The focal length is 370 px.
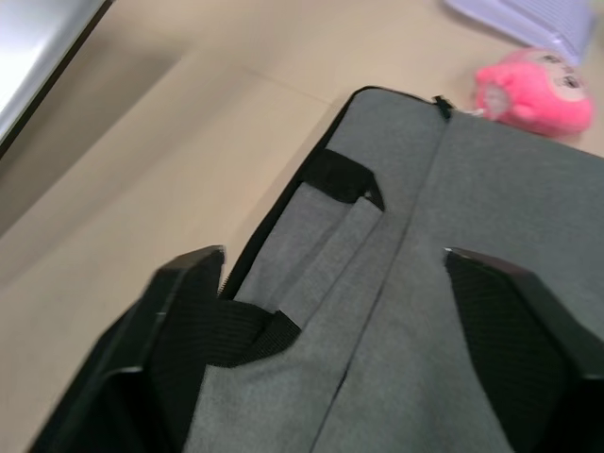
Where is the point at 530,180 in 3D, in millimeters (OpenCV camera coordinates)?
(172, -33, 275)

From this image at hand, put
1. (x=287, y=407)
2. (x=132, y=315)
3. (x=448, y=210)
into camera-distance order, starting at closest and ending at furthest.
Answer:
(x=132, y=315), (x=287, y=407), (x=448, y=210)

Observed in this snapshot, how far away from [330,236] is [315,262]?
0.021m

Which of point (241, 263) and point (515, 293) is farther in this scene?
point (241, 263)

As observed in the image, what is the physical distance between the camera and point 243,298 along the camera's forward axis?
20.8cm

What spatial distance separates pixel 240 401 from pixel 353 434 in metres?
0.058

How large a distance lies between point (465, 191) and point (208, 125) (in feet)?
0.683

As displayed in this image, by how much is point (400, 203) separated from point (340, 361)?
0.117 meters

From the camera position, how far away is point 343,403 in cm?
18.8

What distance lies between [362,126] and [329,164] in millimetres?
52

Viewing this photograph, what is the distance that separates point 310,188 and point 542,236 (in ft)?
0.525

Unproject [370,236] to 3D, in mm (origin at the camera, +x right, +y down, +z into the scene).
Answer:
(45, 8, 242)

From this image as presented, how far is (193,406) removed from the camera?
0.076m

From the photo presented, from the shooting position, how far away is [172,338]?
2.64 inches

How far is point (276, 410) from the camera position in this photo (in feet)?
0.607

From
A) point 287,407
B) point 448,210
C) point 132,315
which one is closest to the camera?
point 132,315

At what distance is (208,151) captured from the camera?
29.0cm

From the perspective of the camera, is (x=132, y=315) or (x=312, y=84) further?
(x=312, y=84)

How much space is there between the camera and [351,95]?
1.048ft

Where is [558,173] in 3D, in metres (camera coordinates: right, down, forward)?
(0.197, -0.039, 0.280)

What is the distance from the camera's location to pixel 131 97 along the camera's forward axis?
1.056 feet

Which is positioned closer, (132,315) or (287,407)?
(132,315)

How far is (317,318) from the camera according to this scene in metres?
0.209
